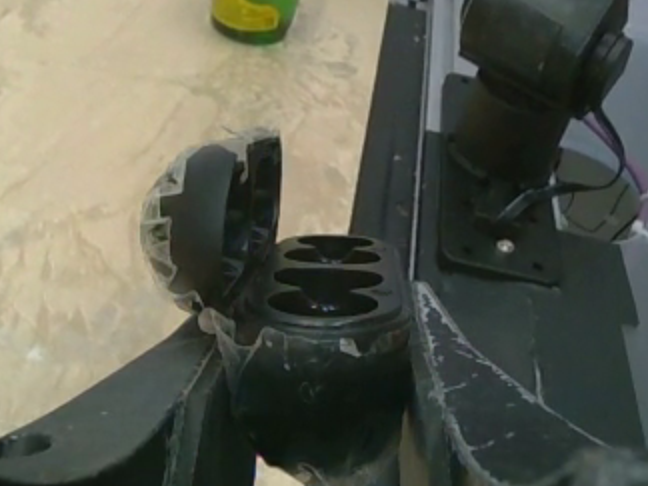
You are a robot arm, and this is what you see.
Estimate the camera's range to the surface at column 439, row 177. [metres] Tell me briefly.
Estimated at 0.477 metres.

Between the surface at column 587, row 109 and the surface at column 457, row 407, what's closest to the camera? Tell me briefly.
Closer: the surface at column 457, row 407

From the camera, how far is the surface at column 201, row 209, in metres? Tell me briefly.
0.100 metres.

